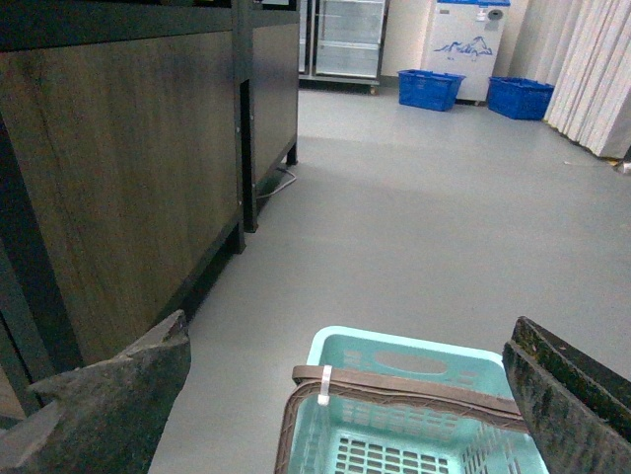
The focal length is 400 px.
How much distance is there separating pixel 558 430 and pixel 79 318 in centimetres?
51.3

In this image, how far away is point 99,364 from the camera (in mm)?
69

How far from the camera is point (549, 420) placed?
8.2cm

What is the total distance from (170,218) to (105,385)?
2.191 ft

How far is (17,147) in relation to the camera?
0.361 meters

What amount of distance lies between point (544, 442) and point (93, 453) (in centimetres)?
8.9

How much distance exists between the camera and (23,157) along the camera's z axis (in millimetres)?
368

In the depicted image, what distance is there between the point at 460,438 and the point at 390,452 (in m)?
0.111

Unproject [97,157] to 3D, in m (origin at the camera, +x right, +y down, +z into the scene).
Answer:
(-0.265, -0.104, 0.476)

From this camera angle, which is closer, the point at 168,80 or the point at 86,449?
the point at 86,449

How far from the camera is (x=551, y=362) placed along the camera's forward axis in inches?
3.29

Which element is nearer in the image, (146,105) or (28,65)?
(28,65)

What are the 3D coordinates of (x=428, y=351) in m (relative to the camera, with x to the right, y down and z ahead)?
(0.175, 0.167, 0.605)

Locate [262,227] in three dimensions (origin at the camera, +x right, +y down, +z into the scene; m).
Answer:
(-0.166, -0.048, 1.252)

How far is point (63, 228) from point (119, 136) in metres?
0.156

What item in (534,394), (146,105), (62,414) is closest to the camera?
(62,414)

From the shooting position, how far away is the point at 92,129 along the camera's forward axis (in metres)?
0.461

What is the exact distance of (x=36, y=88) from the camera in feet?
1.239

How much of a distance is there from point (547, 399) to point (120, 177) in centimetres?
56.0

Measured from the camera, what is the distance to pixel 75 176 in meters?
0.439

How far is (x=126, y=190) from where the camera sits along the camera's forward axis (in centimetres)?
54.7

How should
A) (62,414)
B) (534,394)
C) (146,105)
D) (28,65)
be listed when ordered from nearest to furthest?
1. (62,414)
2. (534,394)
3. (28,65)
4. (146,105)

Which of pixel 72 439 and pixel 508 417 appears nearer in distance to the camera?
pixel 72 439
